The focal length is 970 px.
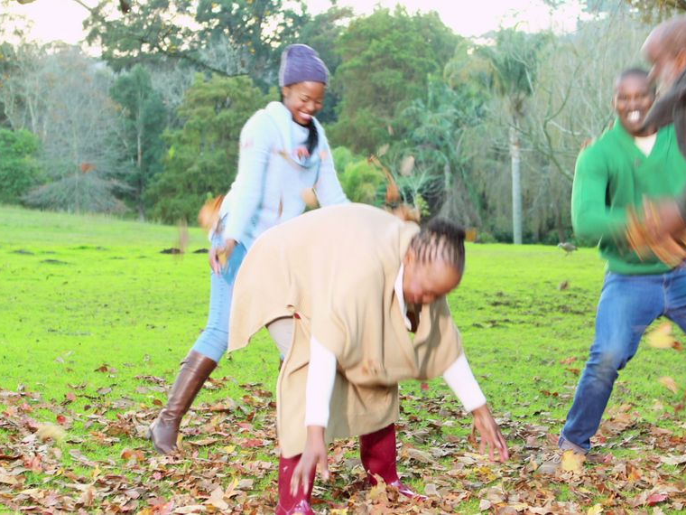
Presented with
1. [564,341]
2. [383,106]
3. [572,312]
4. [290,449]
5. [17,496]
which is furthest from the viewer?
[383,106]

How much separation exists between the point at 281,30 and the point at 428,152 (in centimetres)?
645

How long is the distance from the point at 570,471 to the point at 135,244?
1906cm

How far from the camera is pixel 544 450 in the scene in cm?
561

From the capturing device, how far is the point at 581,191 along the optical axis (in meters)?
4.54

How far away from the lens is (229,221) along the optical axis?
5002 mm

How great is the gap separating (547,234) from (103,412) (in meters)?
26.0

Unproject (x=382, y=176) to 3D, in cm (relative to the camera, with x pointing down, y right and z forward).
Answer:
(-213, 103, 2565)

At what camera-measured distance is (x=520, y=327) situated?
1303cm

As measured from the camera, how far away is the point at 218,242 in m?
5.08

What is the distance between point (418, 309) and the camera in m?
3.75

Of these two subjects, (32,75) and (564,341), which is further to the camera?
(32,75)

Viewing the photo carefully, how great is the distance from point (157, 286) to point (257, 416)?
10646 mm

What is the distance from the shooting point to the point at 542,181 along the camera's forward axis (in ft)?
99.1

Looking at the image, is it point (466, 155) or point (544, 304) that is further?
point (466, 155)

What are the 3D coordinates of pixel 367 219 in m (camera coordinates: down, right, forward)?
(-0.15, 0.10, 3.78)

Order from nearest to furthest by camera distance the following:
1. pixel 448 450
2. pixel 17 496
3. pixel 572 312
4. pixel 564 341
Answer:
pixel 17 496 → pixel 448 450 → pixel 564 341 → pixel 572 312

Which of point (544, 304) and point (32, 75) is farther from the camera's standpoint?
point (32, 75)

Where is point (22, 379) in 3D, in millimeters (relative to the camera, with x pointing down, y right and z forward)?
(1040, -2748, 8380)

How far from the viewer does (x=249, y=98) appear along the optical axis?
96.1 feet

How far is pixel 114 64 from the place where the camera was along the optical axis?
106 feet

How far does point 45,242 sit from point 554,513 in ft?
64.3

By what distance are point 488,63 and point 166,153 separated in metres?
10.1
